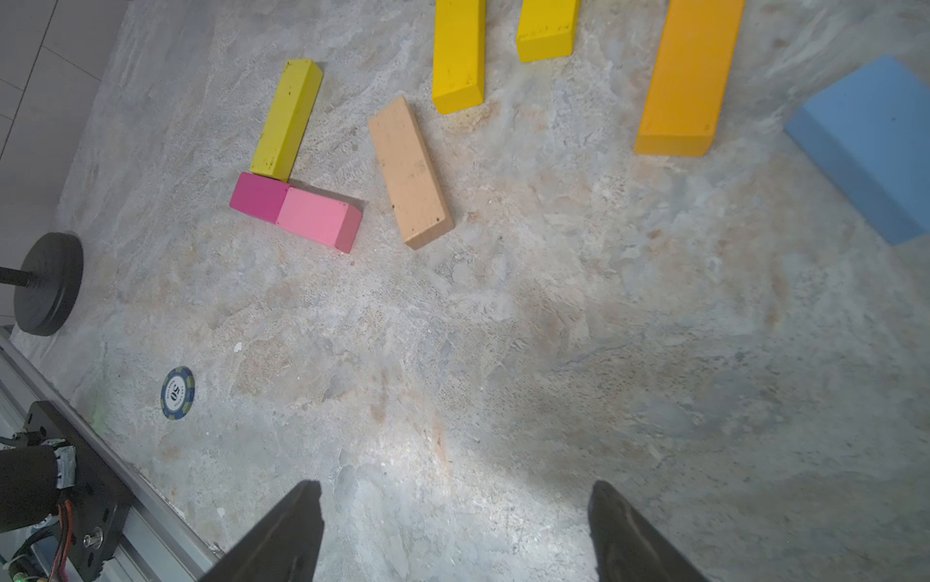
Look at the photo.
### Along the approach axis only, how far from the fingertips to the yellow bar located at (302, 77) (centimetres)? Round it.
24

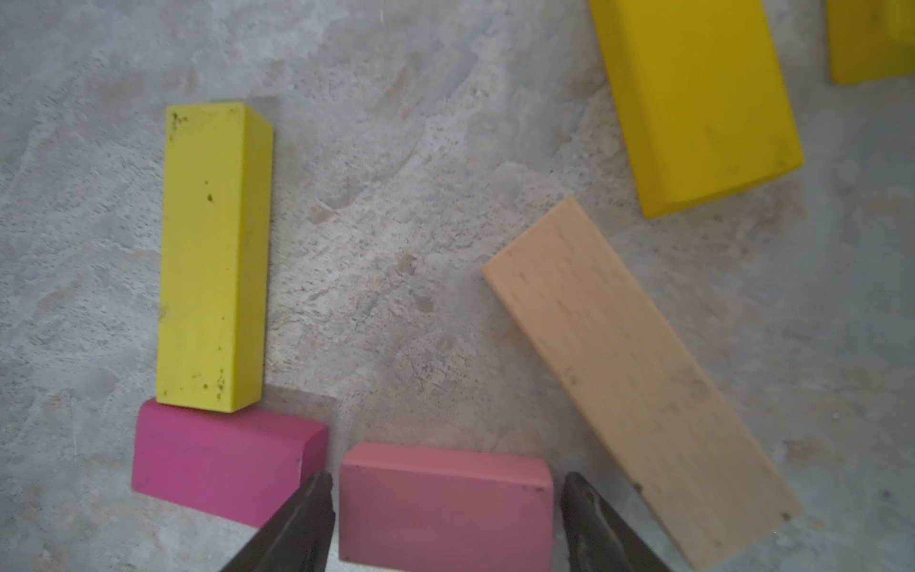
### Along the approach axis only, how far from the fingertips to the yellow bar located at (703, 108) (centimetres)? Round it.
3

